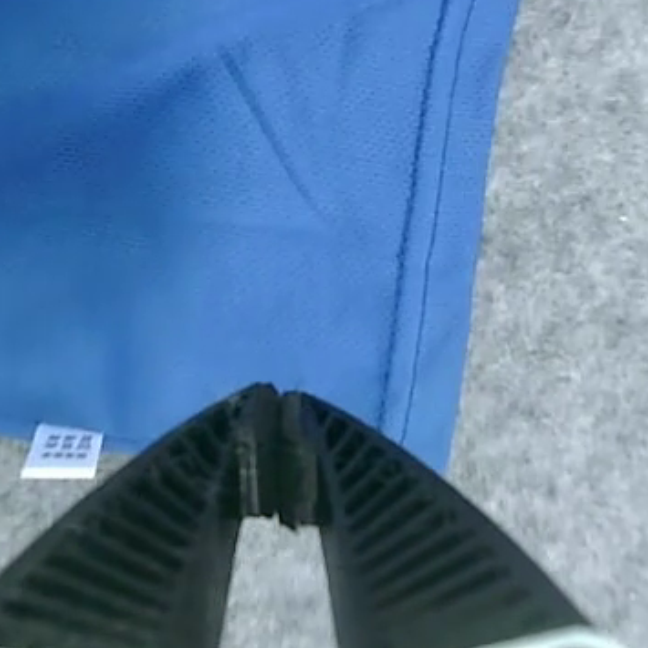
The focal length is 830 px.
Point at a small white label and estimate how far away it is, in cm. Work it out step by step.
Pixel: (61, 453)
Opposite edges: (29, 451), (98, 460)
Size in pixels = √((98 − 29)² + (460 − 451)²) = 70 px
Actual size ≈ 1.5 cm
Depth = focal length × actual size / size in pixels = 830 × 1.5 / 70 = 17.8 cm
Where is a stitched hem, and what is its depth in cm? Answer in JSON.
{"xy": [420, 267], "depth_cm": 18.2}
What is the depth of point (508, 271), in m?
0.18
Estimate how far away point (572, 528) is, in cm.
19.2
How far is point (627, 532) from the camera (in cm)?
19.2
